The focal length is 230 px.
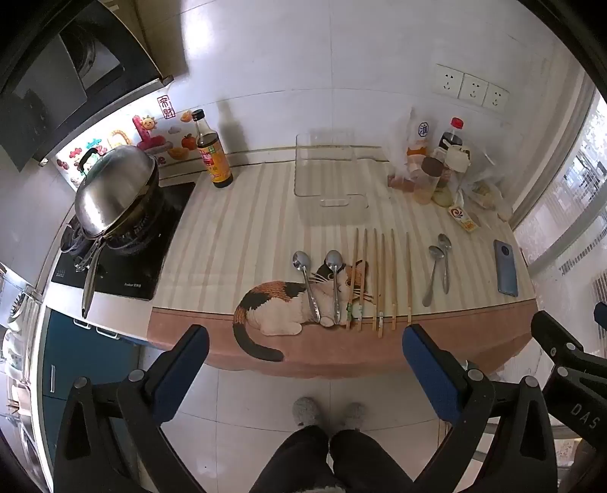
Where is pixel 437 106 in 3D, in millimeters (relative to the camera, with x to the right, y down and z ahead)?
(365, -414, 470)

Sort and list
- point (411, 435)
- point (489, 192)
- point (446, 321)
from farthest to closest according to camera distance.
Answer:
point (411, 435), point (489, 192), point (446, 321)

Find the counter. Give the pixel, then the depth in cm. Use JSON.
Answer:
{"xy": [235, 235], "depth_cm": 55.0}

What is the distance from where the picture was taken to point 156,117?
1.657 ft

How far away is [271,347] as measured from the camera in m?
0.415

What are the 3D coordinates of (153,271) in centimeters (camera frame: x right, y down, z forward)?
(-39.2, 3.9, 51.1)

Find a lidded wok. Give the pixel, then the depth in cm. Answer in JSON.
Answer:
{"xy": [114, 190], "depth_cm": 40.5}

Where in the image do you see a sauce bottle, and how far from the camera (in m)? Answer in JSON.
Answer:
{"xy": [213, 152], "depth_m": 0.533}

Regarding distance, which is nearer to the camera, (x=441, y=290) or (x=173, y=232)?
(x=441, y=290)

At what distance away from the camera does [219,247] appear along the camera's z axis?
21.19 inches

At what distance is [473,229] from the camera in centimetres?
51.2

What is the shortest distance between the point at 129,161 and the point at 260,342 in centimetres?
54.7

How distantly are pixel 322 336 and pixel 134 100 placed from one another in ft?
2.392

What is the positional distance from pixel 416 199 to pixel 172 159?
78.6 centimetres

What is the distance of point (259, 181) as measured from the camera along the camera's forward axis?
637 mm

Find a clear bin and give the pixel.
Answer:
(328, 173)

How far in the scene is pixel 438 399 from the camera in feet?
0.224

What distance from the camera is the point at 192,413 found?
968 millimetres

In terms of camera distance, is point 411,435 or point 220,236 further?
point 411,435

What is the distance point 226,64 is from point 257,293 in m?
0.560

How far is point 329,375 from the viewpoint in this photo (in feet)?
1.494
